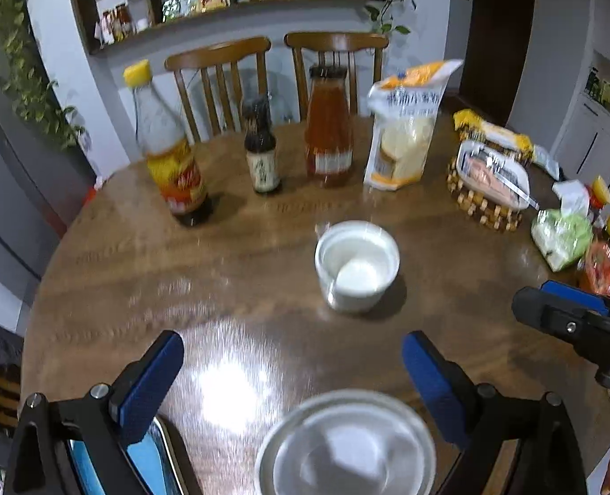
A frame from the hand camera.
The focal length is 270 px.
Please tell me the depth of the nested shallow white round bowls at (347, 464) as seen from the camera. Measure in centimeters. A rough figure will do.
It's roughly 20 centimeters from the lens.
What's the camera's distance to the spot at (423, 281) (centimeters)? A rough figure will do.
The depth is 32 centimeters.
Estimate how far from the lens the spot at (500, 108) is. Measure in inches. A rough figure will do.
Roughly 85 inches.
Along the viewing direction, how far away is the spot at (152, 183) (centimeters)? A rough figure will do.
About 47 centimeters.
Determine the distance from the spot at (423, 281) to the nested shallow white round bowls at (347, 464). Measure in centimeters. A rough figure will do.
Somewhere around 23 centimeters.
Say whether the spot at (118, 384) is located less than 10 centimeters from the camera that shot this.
Yes.
